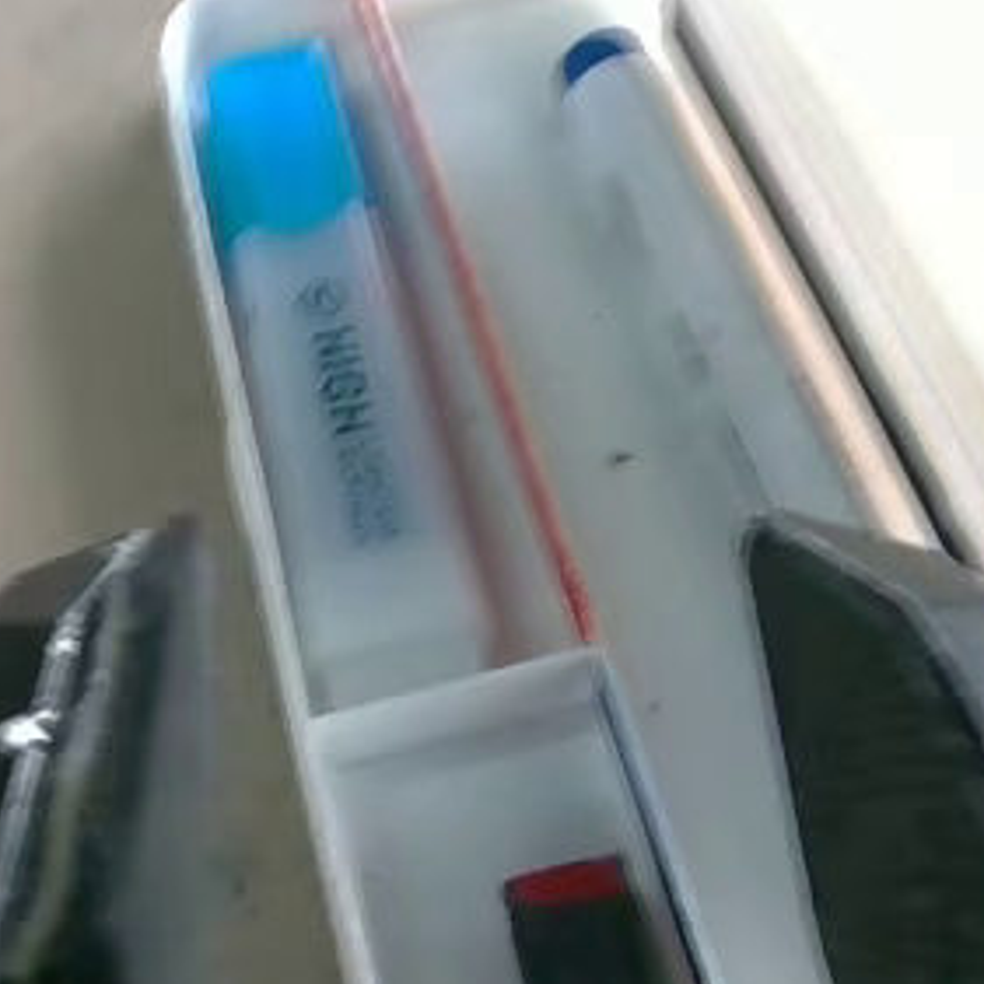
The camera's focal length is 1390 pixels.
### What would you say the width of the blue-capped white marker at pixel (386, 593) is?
Approx. 2.3 centimetres.

